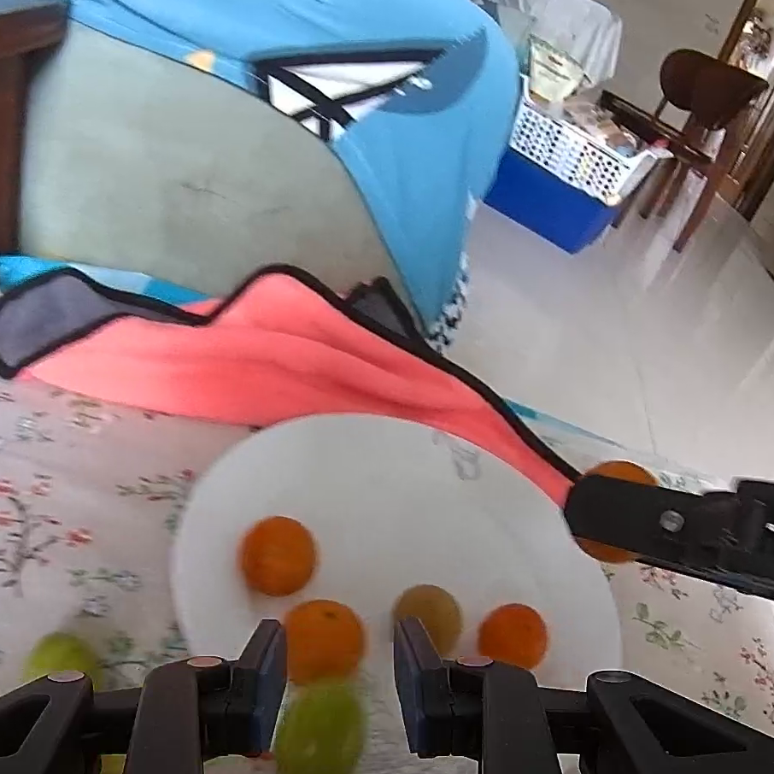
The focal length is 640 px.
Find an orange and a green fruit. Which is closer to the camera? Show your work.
Orange: pixel (275, 548), depth ≈ 24.7 cm
Green fruit: pixel (318, 744), depth ≈ 20.0 cm
Depths: 20.0 < 24.7
Answer: green fruit
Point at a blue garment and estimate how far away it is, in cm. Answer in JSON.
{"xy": [242, 8], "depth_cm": 29.3}
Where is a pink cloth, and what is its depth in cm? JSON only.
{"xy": [280, 354], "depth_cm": 33.3}
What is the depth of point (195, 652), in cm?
22.1
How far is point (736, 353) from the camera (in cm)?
164.2
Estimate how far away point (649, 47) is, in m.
3.281
